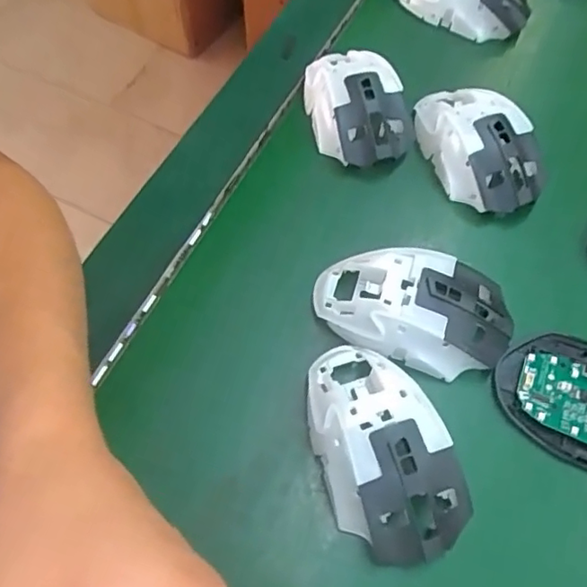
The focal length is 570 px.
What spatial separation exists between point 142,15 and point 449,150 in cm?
151.2

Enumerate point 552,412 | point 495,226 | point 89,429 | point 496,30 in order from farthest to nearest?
point 496,30
point 495,226
point 552,412
point 89,429

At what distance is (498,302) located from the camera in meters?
0.342

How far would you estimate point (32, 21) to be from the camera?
5.780ft

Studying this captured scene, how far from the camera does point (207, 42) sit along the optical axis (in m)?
1.581

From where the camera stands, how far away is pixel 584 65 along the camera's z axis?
46.9 cm

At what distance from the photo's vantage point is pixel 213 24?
1.538 meters

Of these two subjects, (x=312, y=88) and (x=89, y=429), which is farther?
(x=312, y=88)

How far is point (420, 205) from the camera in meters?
0.398

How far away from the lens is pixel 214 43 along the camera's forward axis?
157.2 cm

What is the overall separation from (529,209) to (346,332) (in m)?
0.161

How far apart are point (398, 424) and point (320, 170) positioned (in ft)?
0.679

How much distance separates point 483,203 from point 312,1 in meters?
0.251

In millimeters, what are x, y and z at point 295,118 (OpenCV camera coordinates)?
(2, -136, 439)

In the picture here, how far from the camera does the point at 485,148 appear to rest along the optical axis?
0.383 meters

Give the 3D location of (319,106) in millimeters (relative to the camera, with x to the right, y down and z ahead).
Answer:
(19, -136, 413)

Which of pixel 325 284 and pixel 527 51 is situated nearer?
pixel 325 284

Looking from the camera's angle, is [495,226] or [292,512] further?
[495,226]

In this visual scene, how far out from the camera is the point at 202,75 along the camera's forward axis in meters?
1.636

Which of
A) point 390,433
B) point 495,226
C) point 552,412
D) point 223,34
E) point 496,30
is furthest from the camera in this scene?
point 223,34

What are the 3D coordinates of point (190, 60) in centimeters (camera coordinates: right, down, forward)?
(-29.6, -67.0, 163.3)

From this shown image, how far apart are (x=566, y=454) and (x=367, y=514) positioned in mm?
123

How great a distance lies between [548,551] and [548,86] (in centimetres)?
35.0
